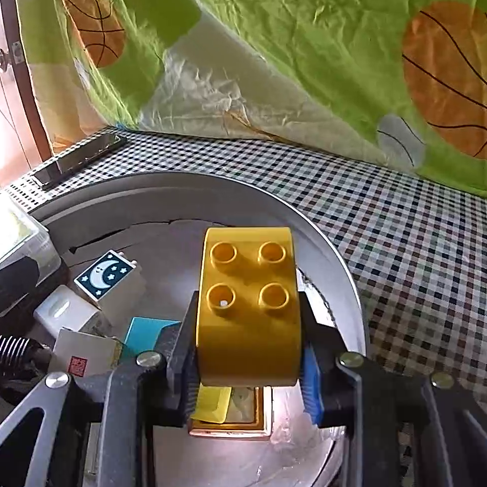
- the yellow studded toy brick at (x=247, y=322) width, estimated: 3.1 cm.
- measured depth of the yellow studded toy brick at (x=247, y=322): 8.9 cm.
